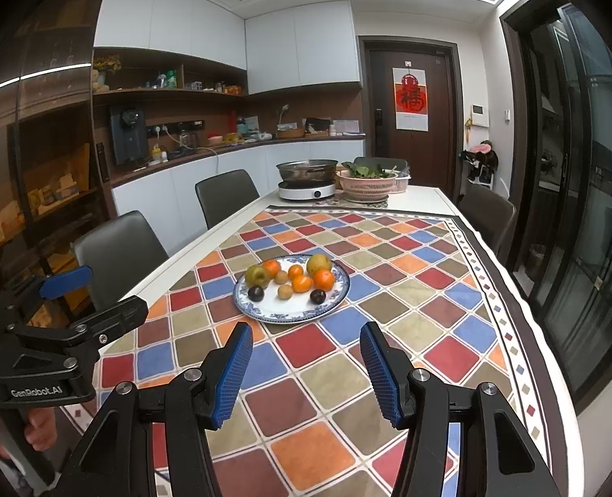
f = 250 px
- Tell me the distance from the viewpoint to pixel (153, 181).
1: 0.5 meters 2: 1.0 meters
- 2
- Which one is more distant from the lens: pixel (349, 65) or pixel (258, 134)?
1: pixel (258, 134) 2: pixel (349, 65)
- 1
- Between pixel (442, 388) and pixel (458, 148), which is nearer the lens?
1: pixel (442, 388) 2: pixel (458, 148)
- 1
